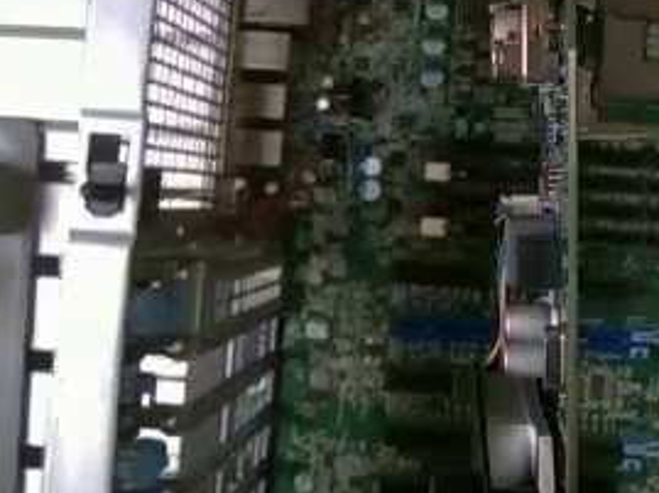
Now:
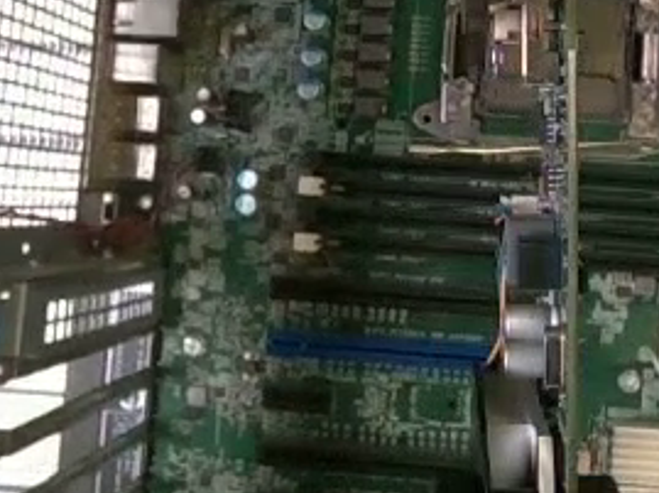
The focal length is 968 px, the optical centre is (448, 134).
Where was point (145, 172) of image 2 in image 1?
[272, 159]
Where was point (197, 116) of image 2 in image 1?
[321, 104]
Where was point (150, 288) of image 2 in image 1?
[278, 272]
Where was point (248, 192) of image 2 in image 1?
[373, 178]
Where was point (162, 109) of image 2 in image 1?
[287, 97]
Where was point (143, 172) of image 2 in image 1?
[270, 159]
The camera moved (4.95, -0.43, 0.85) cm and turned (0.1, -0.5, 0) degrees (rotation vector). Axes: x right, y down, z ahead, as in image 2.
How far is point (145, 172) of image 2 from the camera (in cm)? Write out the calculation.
In image 1: (272, 159)
Lens distortion: small
With the camera's turn undone = (272, 159) rotated by (-0.1, 0.5, 0) degrees = (281, 161)
Disparity in x = 281 - 145 = 136 px
Pixels from centre = 281 - 448 = -167 px
Depth = (focal length · move right - pixels from centre · move ahead) / disparity = (968 · 4.95 - (-167) · 0.85) / 136 = (4791.6 - (-141.95)) / 136 = 4933.55 / 136 = 36.3 cm
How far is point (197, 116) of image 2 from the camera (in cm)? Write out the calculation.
In image 1: (321, 104)
Lens distortion: small
With the camera's turn undone = (321, 104) rotated by (-0.1, 0.5, 0) degrees = (330, 106)
Disparity in x = 330 - 197 = 133 px
Pixels from centre = 330 - 448 = -118 px
Depth = (focal length · move right - pixels from centre · move ahead) / disparity = (968 · 4.95 - (-118) · 0.85) / 133 = (4791.6 - (-100.3)) / 133 = 4891.9 / 133 = 36.8 cm
